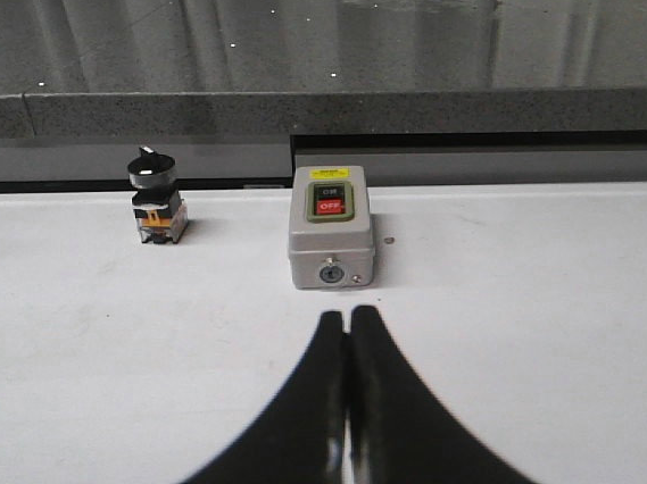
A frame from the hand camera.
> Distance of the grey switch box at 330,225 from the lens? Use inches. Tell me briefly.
Along the camera's viewing axis, the grey switch box at 330,225 is 14.8in out.
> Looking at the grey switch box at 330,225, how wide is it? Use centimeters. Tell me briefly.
The grey switch box at 330,225 is roughly 5.5cm across.
